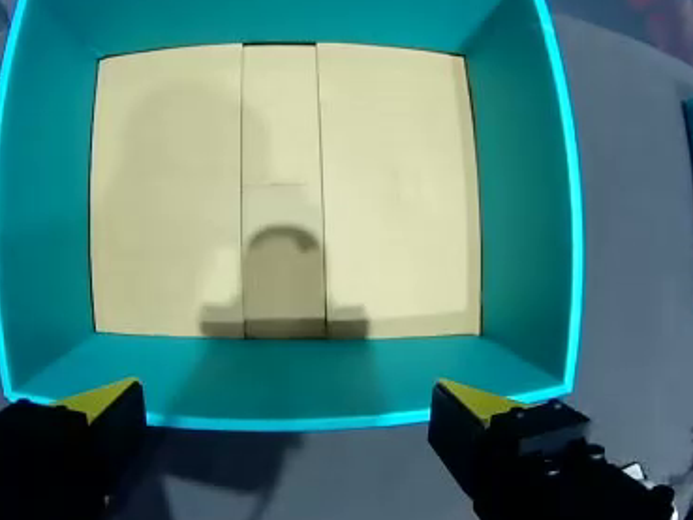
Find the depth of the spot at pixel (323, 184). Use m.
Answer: 0.330 m.
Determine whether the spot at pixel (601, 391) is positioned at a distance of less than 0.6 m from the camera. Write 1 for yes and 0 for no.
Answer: 1
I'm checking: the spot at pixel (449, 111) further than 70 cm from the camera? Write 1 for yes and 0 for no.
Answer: 0
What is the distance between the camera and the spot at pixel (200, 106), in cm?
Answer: 31.1 cm.
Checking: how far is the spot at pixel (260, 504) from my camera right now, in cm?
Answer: 34.4 cm.
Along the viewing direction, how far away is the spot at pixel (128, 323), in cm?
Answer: 31.4 cm.
